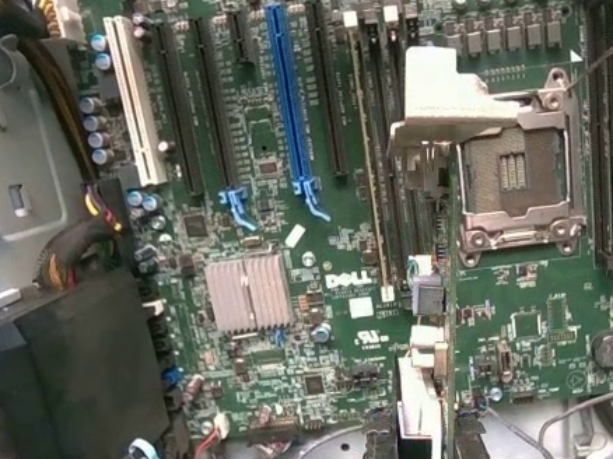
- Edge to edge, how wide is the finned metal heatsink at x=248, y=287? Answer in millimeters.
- In reality, the finned metal heatsink at x=248, y=287 is 45 mm wide.
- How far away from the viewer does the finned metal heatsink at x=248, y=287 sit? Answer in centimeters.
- Seen from the camera, the finned metal heatsink at x=248, y=287 lies at a depth of 31.5 cm.
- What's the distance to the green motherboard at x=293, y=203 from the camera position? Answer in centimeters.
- The depth of the green motherboard at x=293, y=203 is 31.2 cm.
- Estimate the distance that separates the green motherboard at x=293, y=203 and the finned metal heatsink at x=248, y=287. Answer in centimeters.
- In the real scene, the green motherboard at x=293, y=203 and the finned metal heatsink at x=248, y=287 are separated by 5.4 cm, point to point.
